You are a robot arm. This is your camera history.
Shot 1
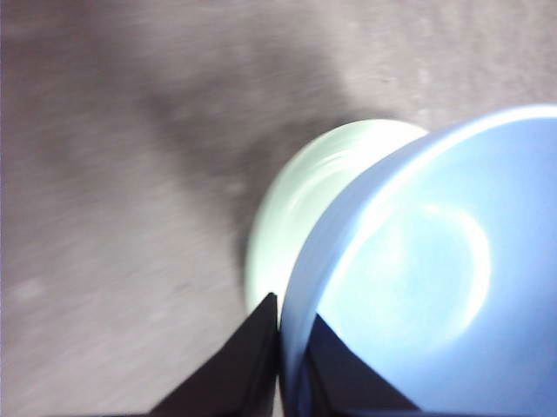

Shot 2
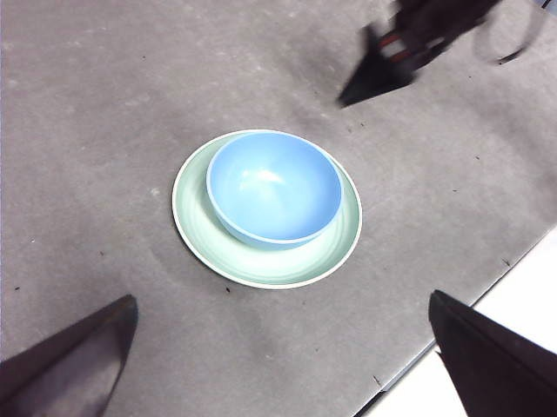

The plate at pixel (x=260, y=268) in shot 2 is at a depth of 0.390 m.
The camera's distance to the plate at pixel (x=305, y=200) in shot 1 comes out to 0.270 m.
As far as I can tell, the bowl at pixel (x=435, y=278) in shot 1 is 0.166 m from the camera.
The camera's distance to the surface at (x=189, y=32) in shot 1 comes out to 0.248 m.
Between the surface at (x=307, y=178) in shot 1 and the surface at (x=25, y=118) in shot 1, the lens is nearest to the surface at (x=25, y=118) in shot 1.
